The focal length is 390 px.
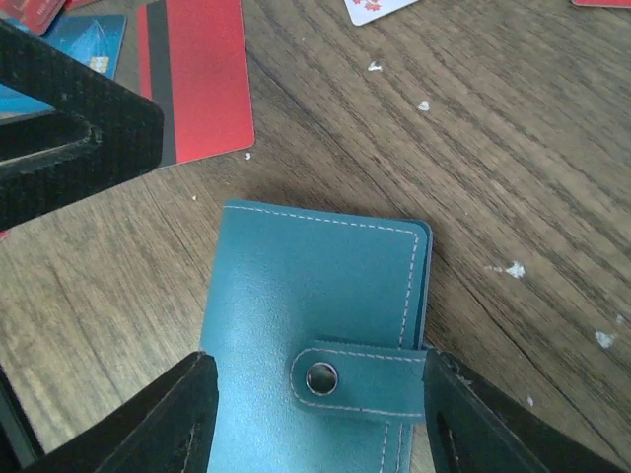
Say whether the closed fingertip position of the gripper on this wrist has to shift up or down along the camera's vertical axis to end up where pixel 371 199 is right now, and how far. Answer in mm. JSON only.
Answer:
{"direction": "up", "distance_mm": 48}

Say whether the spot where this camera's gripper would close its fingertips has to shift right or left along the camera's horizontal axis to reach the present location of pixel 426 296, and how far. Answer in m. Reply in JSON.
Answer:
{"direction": "right", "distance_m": 0.035}

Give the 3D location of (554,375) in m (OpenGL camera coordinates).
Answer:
(0.078, -0.045, -0.123)

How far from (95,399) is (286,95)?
0.503 ft

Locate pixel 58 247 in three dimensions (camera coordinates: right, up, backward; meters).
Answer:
(-0.120, -0.005, -0.179)

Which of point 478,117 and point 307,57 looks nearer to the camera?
point 478,117

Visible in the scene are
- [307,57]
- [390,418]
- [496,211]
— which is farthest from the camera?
[307,57]

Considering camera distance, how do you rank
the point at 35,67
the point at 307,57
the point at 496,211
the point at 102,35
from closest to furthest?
1. the point at 35,67
2. the point at 496,211
3. the point at 307,57
4. the point at 102,35

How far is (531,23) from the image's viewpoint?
0.141 m

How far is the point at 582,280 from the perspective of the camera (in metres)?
0.125

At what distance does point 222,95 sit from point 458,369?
0.474 feet

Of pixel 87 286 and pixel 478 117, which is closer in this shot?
pixel 478 117

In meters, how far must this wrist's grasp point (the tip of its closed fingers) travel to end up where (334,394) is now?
0.026

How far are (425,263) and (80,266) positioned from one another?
0.152 meters

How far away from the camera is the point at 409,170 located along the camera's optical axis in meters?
0.144

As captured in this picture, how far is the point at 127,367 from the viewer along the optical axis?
162mm

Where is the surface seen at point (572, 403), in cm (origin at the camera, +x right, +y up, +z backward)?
(8.2, -5.3, -12.1)

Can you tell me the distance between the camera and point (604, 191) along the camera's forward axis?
0.416 feet

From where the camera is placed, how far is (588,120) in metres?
0.131

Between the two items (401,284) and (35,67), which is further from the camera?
(401,284)

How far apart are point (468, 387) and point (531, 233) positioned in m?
0.080

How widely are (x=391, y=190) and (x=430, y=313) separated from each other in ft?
0.154

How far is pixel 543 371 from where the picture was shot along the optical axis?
12.4 cm

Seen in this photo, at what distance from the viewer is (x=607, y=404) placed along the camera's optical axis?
0.389 feet

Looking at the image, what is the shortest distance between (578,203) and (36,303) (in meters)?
0.228

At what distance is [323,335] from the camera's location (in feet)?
0.404

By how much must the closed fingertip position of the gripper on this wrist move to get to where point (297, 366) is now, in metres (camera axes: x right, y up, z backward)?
(-0.007, -0.006, -0.024)
